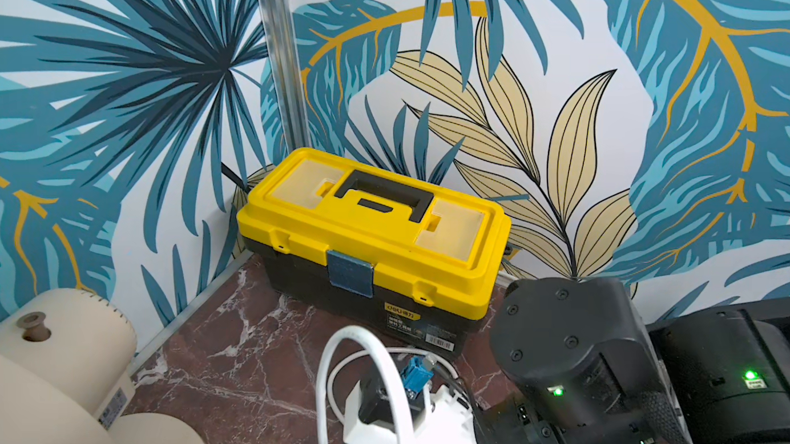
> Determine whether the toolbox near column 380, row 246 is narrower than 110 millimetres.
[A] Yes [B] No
B
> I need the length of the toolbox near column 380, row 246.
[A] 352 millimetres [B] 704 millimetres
A
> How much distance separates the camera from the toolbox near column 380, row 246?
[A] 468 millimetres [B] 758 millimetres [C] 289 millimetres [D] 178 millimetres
A
